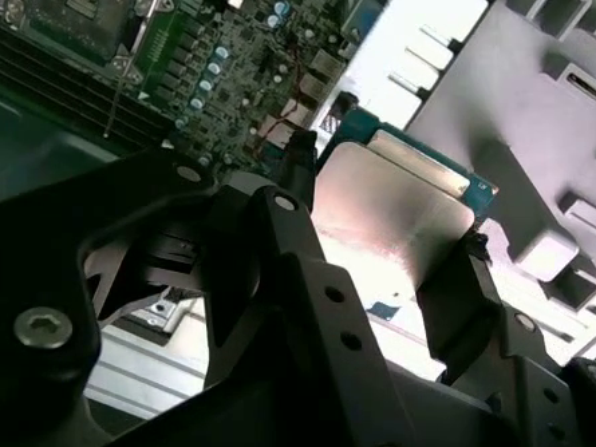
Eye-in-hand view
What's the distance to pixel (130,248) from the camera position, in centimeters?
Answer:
10.1 centimeters
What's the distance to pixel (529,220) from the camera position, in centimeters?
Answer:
29.8 centimeters
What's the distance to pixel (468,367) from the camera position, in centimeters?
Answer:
11.6 centimeters
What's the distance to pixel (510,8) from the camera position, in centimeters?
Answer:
34.8 centimeters
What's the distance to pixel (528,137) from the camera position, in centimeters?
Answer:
39.6 centimeters
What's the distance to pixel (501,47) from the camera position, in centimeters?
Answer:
36.7 centimeters
